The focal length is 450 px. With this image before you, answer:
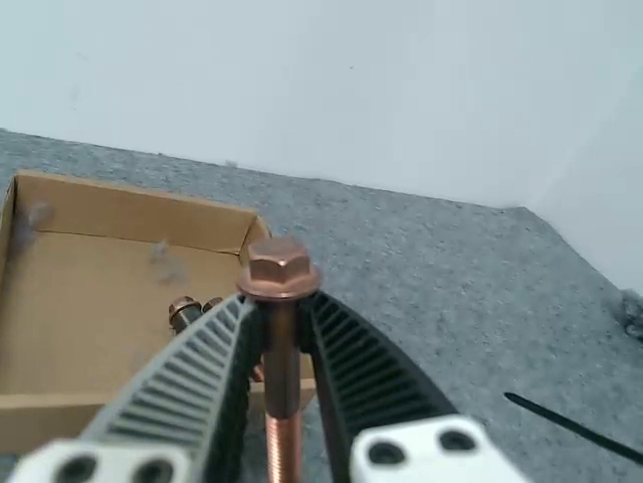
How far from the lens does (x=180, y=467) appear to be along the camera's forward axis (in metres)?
0.069

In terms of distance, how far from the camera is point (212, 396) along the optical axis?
8.6 cm

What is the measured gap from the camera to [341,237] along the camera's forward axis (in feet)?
1.341

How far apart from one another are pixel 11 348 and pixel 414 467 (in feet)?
0.780

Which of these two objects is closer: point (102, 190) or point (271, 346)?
point (271, 346)

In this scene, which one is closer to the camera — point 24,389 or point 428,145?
point 24,389

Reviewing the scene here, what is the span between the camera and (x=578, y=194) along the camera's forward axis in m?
0.600

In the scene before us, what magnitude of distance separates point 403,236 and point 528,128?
228mm

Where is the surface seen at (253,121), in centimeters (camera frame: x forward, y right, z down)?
(41.8, -6.3, -11.3)

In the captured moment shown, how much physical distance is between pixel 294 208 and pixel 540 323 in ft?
0.810

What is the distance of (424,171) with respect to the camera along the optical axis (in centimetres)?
52.9

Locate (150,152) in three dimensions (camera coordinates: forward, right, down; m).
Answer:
(0.408, -0.155, -0.082)

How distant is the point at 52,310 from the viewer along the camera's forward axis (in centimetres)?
25.7

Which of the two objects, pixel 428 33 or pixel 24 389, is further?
pixel 428 33

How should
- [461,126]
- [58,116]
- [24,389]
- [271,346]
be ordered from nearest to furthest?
1. [271,346]
2. [24,389]
3. [58,116]
4. [461,126]

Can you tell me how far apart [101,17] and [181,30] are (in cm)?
5.5

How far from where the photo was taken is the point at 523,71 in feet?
1.589

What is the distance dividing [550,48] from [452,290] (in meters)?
0.283

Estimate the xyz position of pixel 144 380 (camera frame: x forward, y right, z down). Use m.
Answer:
(0.089, -0.035, 0.027)

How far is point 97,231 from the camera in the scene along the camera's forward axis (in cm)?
30.5

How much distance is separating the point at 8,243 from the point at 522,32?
1.566 feet

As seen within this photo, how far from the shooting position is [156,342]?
10.34 inches

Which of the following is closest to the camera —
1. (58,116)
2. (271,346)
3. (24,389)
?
(271,346)
